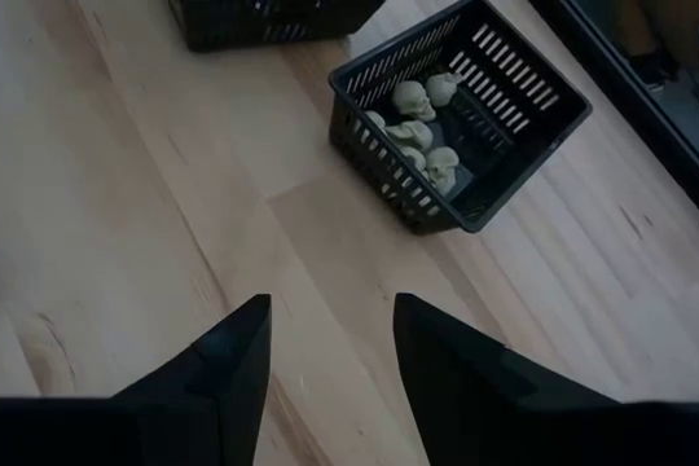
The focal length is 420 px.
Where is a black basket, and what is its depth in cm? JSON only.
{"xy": [518, 109], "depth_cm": 30.1}
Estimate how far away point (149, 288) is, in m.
0.209
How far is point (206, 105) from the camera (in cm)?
25.8
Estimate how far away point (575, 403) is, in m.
0.055
